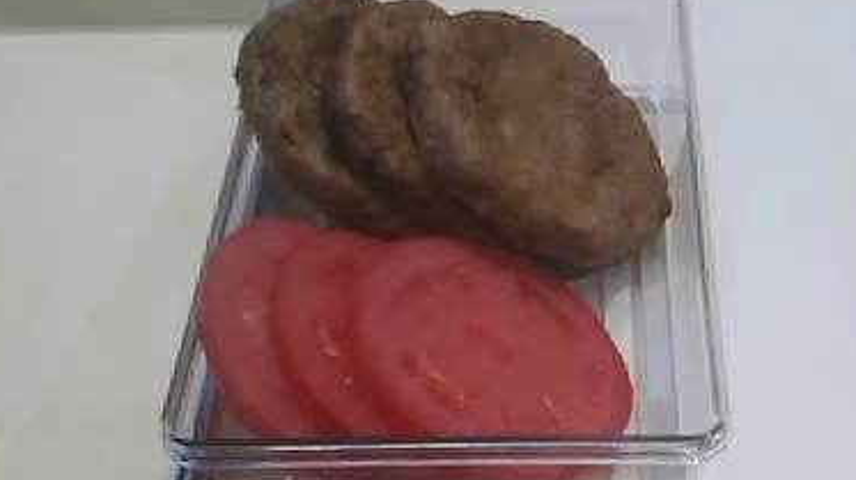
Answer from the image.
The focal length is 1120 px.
[request] Give your best guess for how wide the patty @ (526,134) is. Answer in m.
[reply] 0.090 metres
[request] i need the depth for the patty @ (526,134)
Answer in m.
[reply] 0.321 metres
